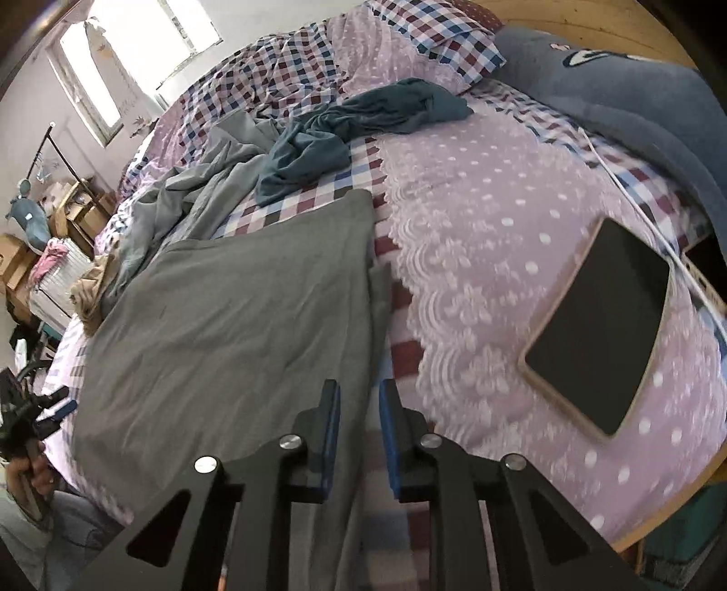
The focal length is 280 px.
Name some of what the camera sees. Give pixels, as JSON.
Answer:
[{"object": "dark blue plush cushion", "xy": [623, 76]}, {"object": "cardboard boxes", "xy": [18, 259]}]

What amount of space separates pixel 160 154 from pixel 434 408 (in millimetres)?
1085

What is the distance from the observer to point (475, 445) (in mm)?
121

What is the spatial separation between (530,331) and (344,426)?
0.379 feet

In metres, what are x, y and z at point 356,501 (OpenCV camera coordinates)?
(-0.001, 0.094, 0.119)

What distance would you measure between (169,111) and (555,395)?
1213mm

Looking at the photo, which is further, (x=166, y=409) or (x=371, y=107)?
(x=371, y=107)

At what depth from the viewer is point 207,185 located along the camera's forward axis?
1.595 ft

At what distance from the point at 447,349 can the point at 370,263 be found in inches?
3.26

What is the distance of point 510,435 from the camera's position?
0.116 meters

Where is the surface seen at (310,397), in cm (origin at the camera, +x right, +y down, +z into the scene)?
(-2.8, 4.7, 15.5)

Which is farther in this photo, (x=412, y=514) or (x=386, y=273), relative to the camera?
(x=386, y=273)

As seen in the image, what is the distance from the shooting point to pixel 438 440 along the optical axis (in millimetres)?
76

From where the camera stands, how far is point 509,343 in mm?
140

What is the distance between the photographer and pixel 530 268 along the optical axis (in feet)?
0.514

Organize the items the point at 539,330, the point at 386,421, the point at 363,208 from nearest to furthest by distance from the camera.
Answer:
the point at 386,421, the point at 539,330, the point at 363,208

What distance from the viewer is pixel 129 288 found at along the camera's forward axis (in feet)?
1.001

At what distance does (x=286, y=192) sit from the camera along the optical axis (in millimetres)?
361
